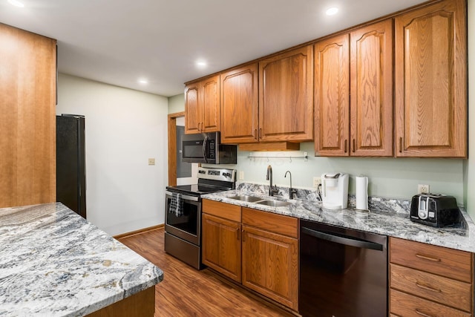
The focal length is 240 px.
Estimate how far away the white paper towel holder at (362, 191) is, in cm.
201.4
